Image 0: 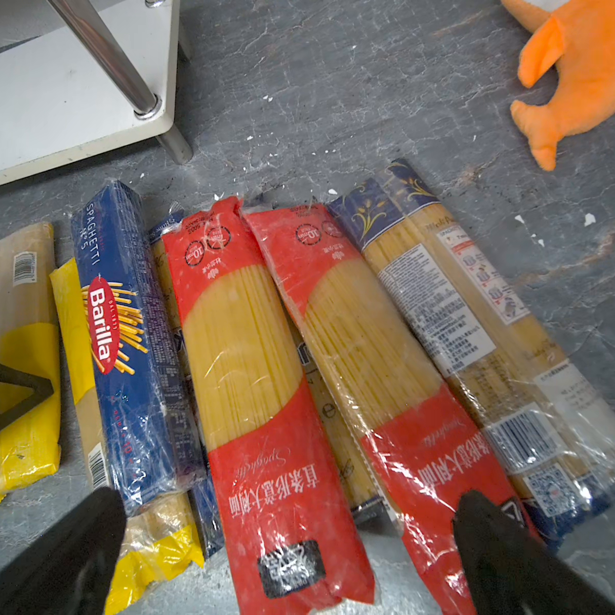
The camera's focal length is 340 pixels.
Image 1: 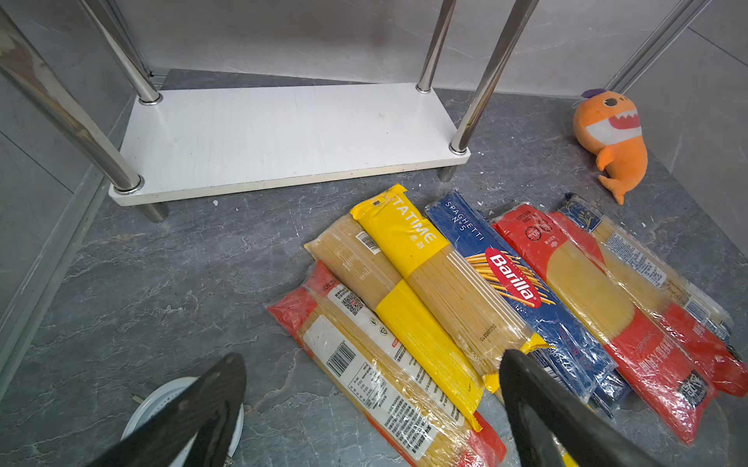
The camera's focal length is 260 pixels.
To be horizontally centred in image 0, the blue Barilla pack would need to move right.
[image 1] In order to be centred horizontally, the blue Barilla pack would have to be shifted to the left.
